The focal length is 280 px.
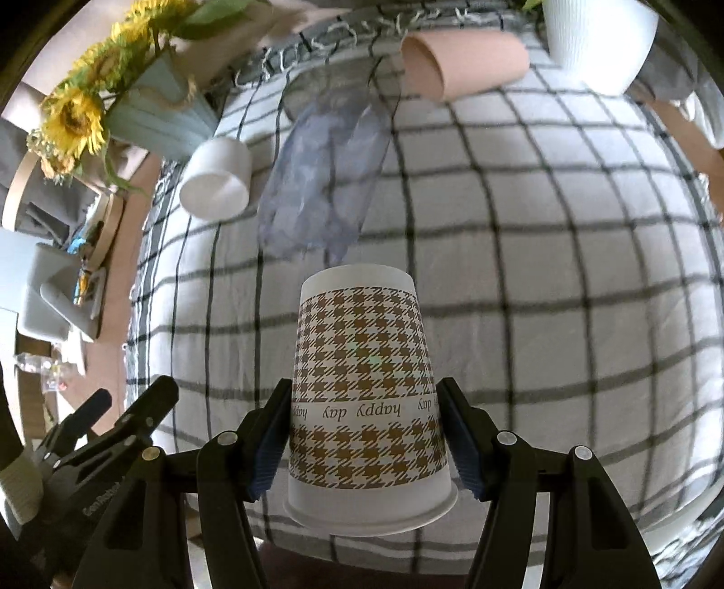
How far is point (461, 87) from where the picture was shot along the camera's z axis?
6.39 inches

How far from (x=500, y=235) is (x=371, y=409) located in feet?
0.467

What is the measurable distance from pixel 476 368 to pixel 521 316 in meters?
0.042

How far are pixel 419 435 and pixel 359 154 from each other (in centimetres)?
14.9

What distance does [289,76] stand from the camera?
277 mm

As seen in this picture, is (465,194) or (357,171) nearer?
(357,171)

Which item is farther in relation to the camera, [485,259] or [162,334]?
[162,334]

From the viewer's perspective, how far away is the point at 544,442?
5.06 inches

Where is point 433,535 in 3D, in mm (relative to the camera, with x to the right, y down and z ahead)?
(44, 147, 134)

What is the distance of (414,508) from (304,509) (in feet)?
0.114

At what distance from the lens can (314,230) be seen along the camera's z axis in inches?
5.69

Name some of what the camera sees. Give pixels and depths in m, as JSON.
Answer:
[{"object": "inverted houndstooth paper cup", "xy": [364, 389], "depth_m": 0.081}]

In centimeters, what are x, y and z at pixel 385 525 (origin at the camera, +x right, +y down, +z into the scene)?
(0.6, 6.3, 6.4)

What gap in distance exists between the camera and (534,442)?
0.429 feet

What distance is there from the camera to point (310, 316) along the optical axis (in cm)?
9.9

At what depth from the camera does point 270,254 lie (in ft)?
0.688

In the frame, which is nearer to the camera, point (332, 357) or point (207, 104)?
point (332, 357)

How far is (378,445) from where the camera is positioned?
0.074 meters
